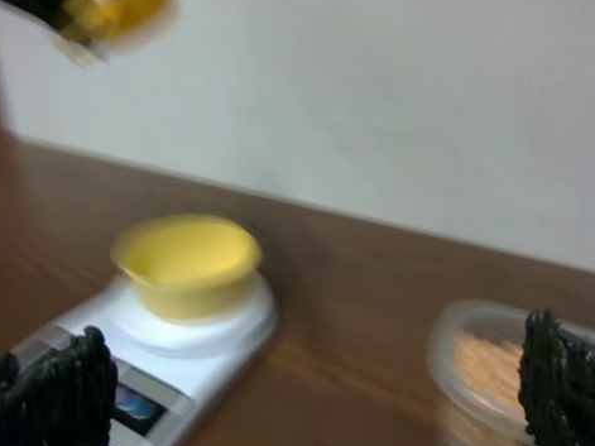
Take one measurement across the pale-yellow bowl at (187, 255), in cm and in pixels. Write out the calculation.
True span ≈ 11.6 cm
Edge pixels: (118, 266), (257, 266)
Apparent span = 257 − 118 = 139 px
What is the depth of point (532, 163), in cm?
54.8
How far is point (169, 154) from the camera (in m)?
0.785
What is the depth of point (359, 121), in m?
0.618
